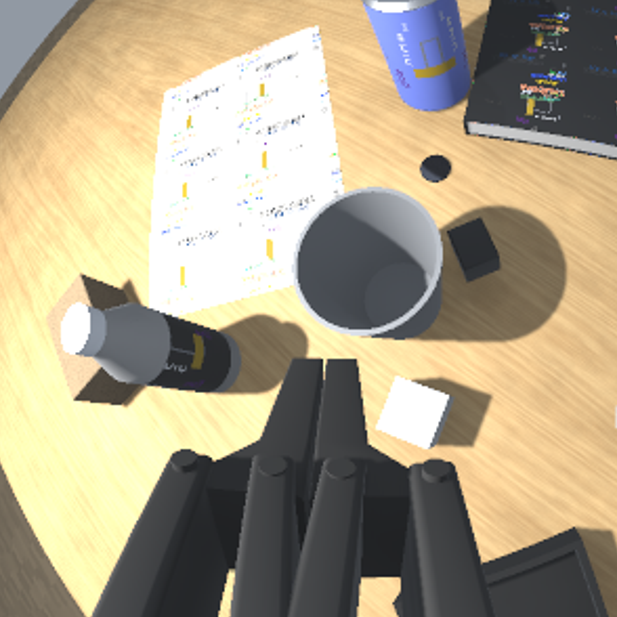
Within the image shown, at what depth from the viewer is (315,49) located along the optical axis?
41.8 centimetres

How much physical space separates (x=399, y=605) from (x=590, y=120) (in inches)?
14.55

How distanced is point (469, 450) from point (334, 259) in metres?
0.16

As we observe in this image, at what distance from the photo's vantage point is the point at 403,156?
1.138 feet

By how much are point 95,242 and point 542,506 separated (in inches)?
20.01

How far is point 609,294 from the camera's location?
259mm

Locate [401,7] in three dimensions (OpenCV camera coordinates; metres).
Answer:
(0.055, -0.194, 0.239)

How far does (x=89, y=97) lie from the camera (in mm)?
589

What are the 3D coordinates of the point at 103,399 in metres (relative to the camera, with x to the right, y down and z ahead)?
(-0.191, 0.085, 0.385)

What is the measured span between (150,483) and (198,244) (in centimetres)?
22.7

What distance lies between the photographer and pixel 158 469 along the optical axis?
14.84 inches

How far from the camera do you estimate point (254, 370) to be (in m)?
0.36

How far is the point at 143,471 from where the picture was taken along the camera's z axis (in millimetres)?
383

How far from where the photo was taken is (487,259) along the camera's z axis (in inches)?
10.71
